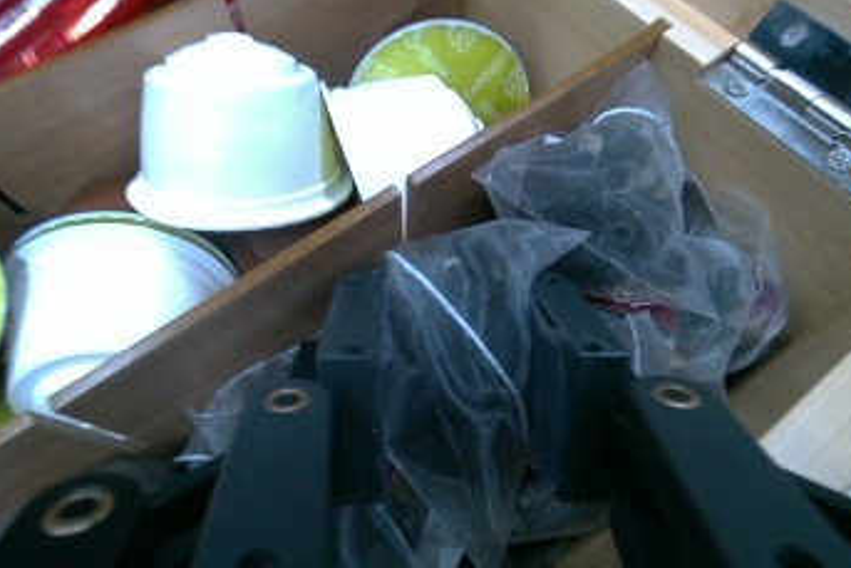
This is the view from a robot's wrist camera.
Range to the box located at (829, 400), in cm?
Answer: Roughly 8.1 cm
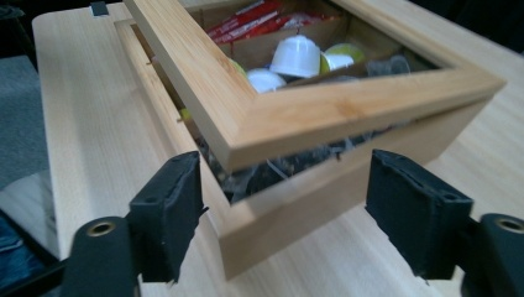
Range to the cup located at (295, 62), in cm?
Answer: Roughly 23.0 cm
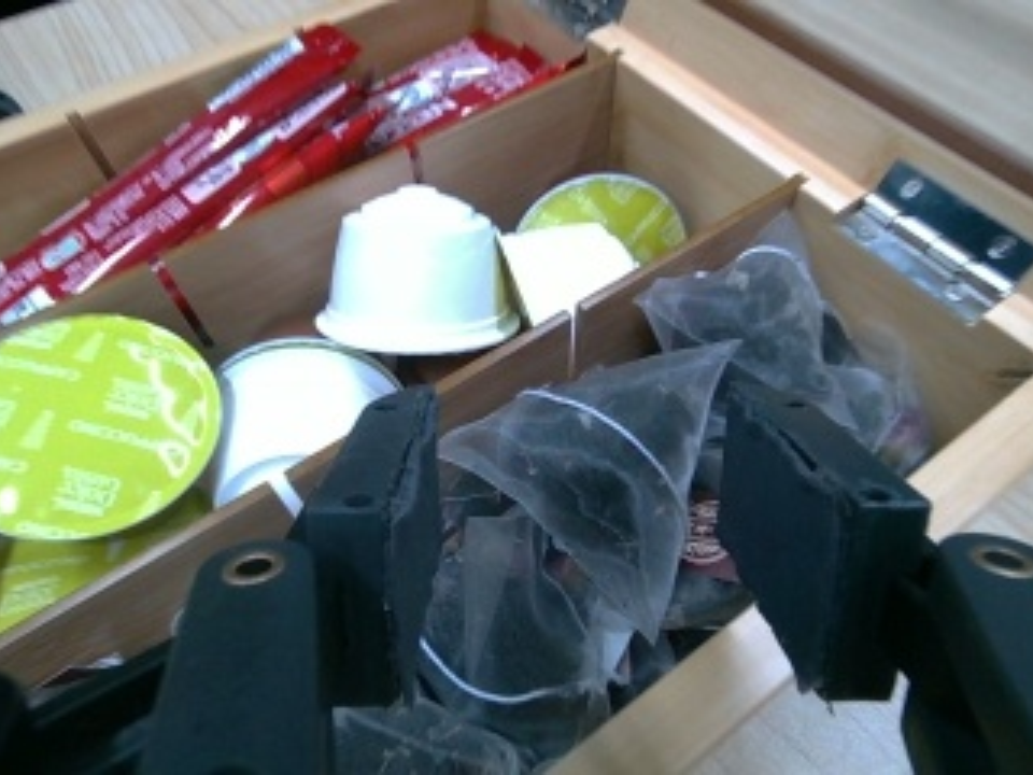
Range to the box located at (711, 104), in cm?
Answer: Roughly 18.9 cm
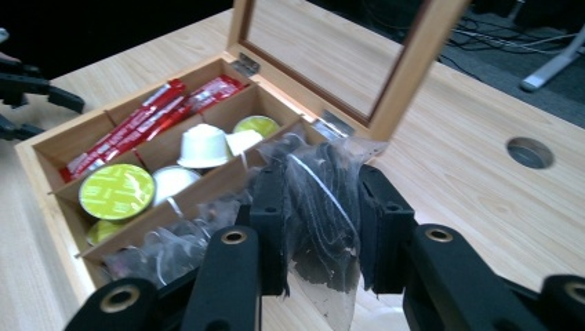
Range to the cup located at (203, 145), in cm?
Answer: Roughly 27.1 cm
